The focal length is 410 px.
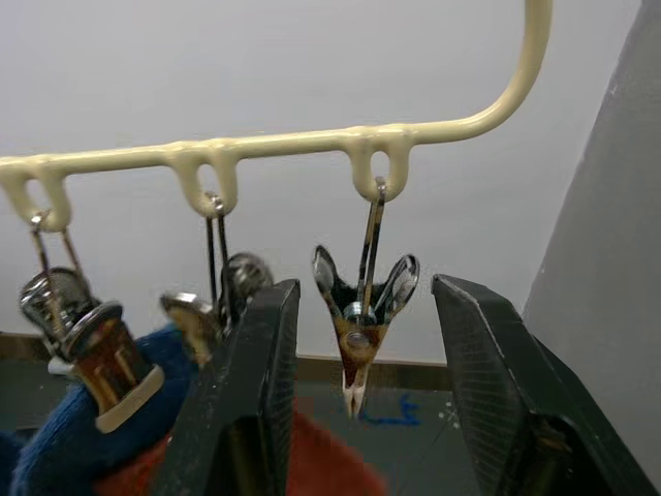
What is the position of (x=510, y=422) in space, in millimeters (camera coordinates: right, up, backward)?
(29, -29, -64)

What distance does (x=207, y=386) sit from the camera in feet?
0.214

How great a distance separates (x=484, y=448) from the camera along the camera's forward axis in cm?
7.2

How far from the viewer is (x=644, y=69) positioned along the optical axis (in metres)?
0.586

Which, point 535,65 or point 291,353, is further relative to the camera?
point 535,65

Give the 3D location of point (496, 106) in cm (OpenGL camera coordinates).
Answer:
(5.5, 4.5, -13.2)

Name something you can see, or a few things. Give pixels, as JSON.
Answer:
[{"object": "empty clip", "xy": [360, 319]}]

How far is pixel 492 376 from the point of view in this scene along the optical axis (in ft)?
0.231

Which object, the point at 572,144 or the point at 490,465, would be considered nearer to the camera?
the point at 490,465

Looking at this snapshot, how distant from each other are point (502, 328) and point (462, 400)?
0.065 feet

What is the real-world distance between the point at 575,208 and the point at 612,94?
0.195 metres

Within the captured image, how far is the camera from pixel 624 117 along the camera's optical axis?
2.033 ft

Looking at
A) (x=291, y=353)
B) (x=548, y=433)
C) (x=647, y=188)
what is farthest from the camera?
(x=647, y=188)

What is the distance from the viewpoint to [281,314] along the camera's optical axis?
0.079 m

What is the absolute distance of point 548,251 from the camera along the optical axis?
79.2 cm

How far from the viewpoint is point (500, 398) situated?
67mm

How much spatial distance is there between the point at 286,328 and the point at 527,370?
45mm
